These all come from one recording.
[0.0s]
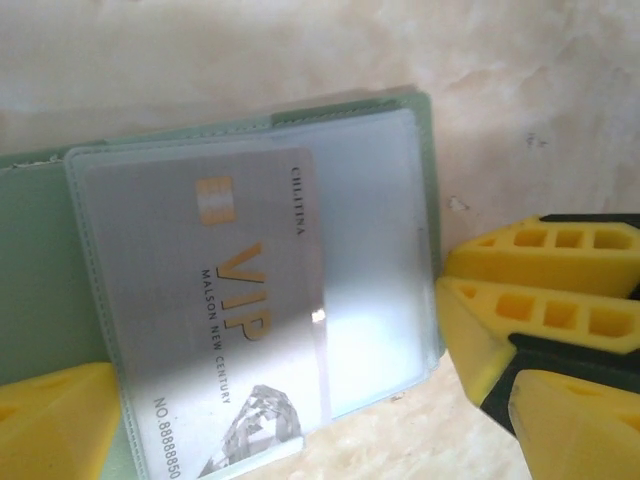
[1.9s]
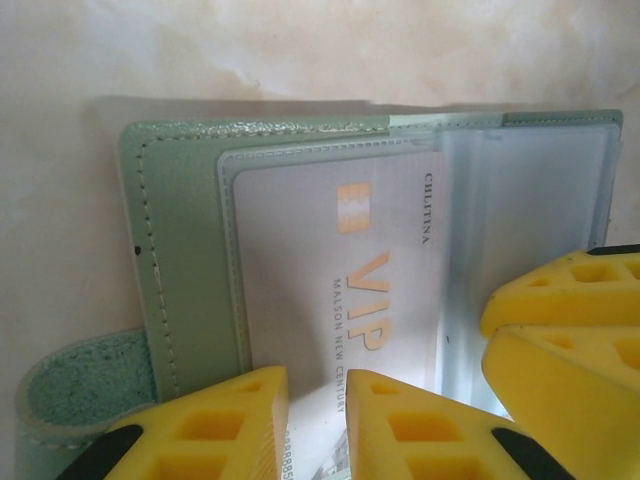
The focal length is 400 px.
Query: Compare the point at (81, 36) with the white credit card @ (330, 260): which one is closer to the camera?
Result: point at (81, 36)
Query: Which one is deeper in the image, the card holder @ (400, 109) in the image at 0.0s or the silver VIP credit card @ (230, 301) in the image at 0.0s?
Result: card holder
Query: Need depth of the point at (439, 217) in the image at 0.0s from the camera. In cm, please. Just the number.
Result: 15.2
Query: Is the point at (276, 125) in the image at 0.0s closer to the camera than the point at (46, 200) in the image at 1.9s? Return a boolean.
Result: false
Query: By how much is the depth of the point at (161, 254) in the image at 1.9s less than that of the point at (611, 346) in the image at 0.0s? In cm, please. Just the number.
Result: 2.2
